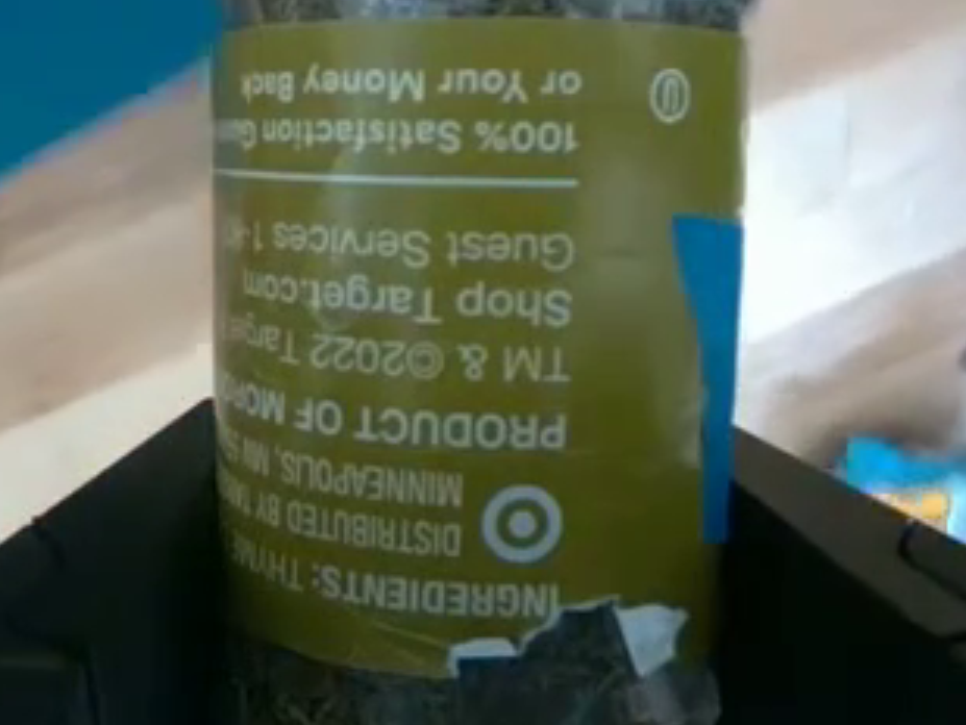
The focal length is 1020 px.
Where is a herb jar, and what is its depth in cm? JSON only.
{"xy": [470, 257], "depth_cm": 6.8}
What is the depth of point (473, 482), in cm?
6.9
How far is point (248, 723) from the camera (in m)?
0.077
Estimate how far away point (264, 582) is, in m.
0.076
